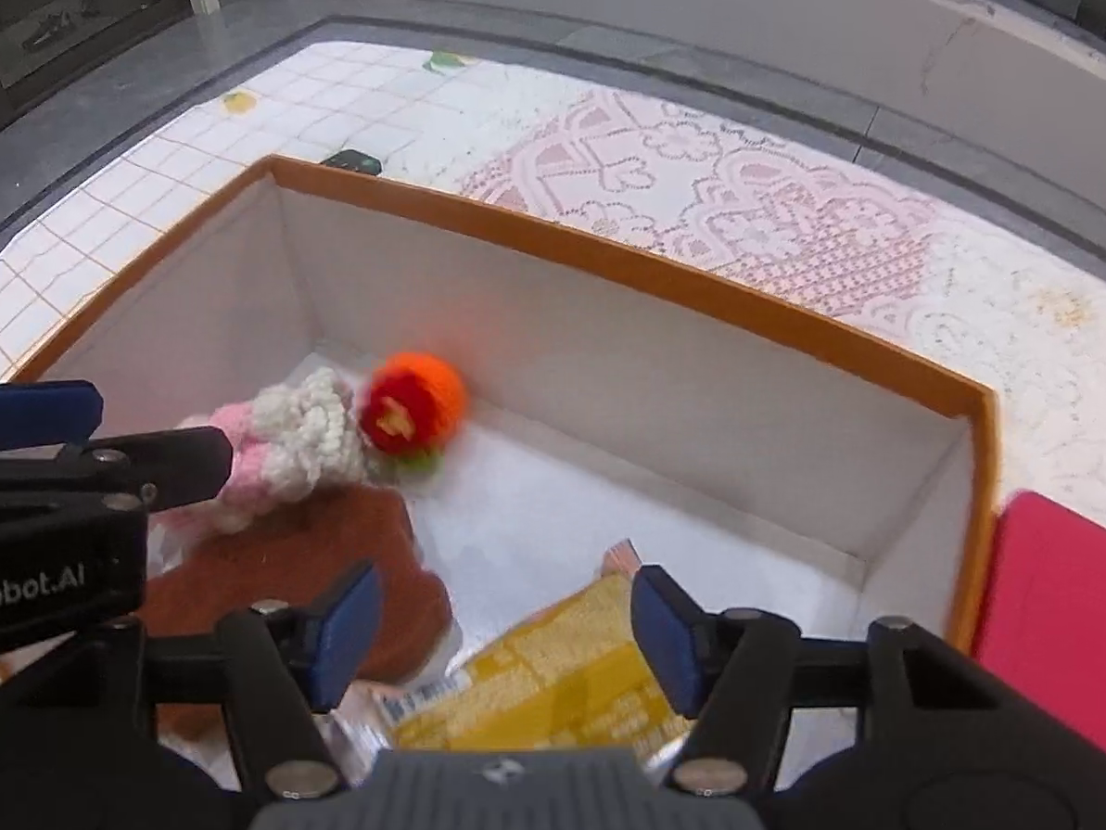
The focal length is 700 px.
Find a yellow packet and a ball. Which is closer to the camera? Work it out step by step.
Yellow packet: pixel (566, 689), depth: about 20.3 cm
Ball: pixel (418, 402), depth: about 27.6 cm
Compare the depths: 20.3 < 27.6
Answer: yellow packet
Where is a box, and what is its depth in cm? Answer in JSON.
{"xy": [613, 272], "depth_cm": 22.0}
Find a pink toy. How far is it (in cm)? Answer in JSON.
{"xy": [284, 439], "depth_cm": 23.7}
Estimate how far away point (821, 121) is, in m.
1.23
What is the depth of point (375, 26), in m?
1.64
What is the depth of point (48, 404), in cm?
15.9
